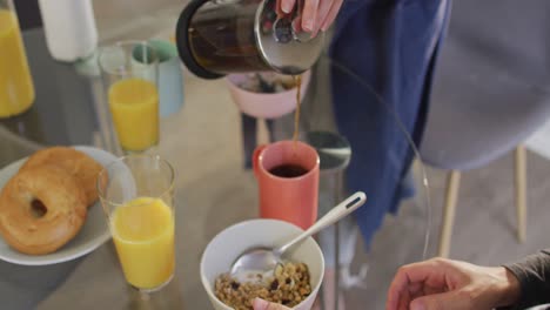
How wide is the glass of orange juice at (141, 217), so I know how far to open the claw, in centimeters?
From the image, the width of the glass of orange juice at (141, 217) is estimated at 6.8 centimetres.
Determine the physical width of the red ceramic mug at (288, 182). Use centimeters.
The width across the red ceramic mug at (288, 182) works out to 6.5 centimetres.
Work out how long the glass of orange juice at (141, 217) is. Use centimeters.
The overall length of the glass of orange juice at (141, 217) works out to 14.3 centimetres.
